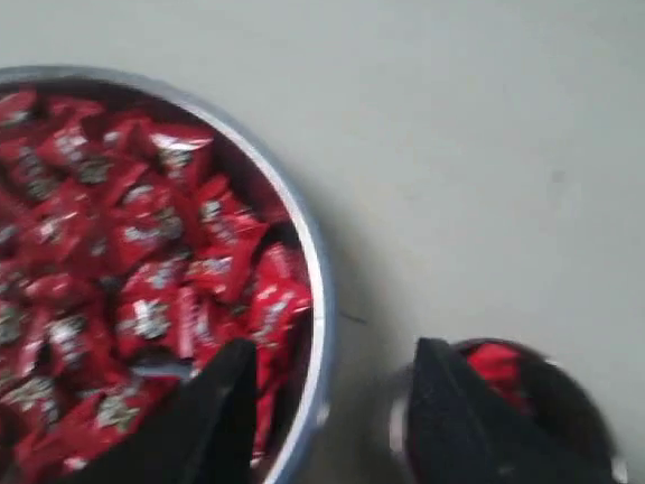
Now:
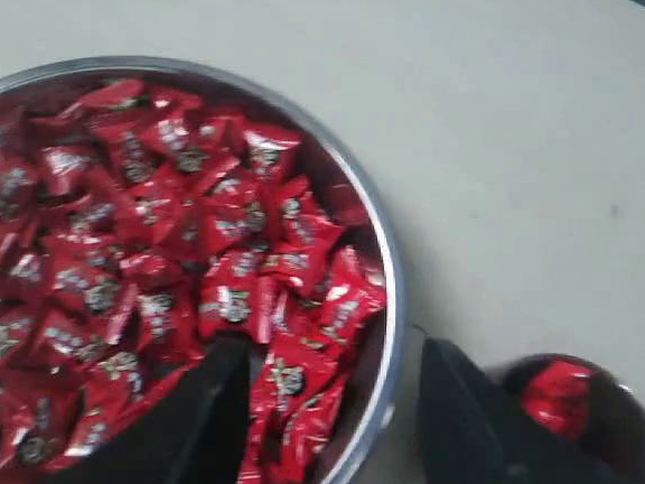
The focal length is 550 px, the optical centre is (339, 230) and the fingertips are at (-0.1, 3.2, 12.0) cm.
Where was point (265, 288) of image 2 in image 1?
[187, 298]
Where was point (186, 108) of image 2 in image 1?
[85, 115]
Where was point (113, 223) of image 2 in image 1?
[15, 247]
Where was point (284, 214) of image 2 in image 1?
[203, 218]
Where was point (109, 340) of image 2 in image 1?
[19, 372]
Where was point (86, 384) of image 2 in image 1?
out of view
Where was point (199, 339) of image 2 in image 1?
[118, 359]
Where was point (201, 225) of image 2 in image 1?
[110, 239]
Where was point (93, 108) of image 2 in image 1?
out of view
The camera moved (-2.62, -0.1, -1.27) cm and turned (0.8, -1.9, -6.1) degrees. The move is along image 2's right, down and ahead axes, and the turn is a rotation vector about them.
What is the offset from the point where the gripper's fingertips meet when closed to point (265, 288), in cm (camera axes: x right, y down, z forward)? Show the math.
Same point in image 1: (187, 298)
Lens distortion: small
With the camera's turn undone = (187, 298) rotated by (-0.8, 1.9, 6.1) degrees = (200, 290)
Disparity in x = 200 - 265 = -65 px
Pixels from centre = 200 - 339 = -139 px
Depth = (focal length * move right - pixels from centre * move ahead) / disparity = (550 * (-2.62) - (-139) * (-1.27)) / (-65) = (-1441 - 176.53) / (-65) = -1617.53 / (-65) = 24.9 cm
Right of the camera = (x - centre x) * depth / focal length = (265 - 339) * 24.9 / 550 = -3.4 cm
Down from the camera = (y - centre y) * depth / focal length = (288 - 230) * 24.9 / 550 = 2.6 cm
From the fingertips = (right, down, depth) - fingertips = (-3.4, 2.6, 24.9) - (-0.1, 3.2, 12.0) = (-3.3, -0.6, 12.9) cm
Between the fingers? no
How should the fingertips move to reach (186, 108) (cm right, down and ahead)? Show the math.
Same point in image 1: (85, 115)
Lens distortion: small
With the camera's turn undone = (85, 115) rotated by (-0.8, 1.9, 6.1) degrees = (120, 100)
Disparity in x = 120 - 186 = -66 px
Pixels from centre = 120 - 339 = -219 px
Depth = (focal length * move right - pixels from centre * move ahead) / disparity = (550 * (-2.62) - (-219) * (-1.27)) / (-66) = (-1441 - 278.13) / (-66) = -1719.13 / (-66) = 26.0 cm
Right of the camera = (x - centre x) * depth / focal length = (186 - 339) * 26.0 / 550 = -7.2 cm
Down from the camera = (y - centre y) * depth / focal length = (108 - 230) * 26.0 / 550 = -5.8 cm
From the fingertips = (right, down, depth) - fingertips = (-7.2, -5.8, 26.0) - (-0.1, 3.2, 12.0) = (-7.1, -9.0, 14.0) cm
Between the fingers? no
